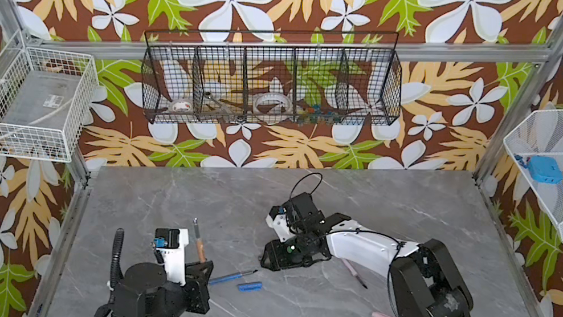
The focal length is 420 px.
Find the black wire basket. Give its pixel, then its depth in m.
(198, 78), 0.985 m
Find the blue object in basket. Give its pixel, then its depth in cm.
(542, 167), 87.2 cm
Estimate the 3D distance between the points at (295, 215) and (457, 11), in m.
0.565
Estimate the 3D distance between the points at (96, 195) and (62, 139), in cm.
43.4
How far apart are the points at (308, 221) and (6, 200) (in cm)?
65.3
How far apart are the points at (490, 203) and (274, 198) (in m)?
0.635
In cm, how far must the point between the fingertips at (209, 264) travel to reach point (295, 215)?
21.6
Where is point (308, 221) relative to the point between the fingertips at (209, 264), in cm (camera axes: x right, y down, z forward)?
19.1, -7.7, 8.4
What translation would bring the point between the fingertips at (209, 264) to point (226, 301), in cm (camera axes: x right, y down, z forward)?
1.4, 11.1, 20.6
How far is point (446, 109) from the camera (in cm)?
109.3
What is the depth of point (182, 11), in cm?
89.4
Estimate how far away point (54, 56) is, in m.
0.931
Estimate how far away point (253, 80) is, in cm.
99.1
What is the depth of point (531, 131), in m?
1.046
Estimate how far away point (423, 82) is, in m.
1.036
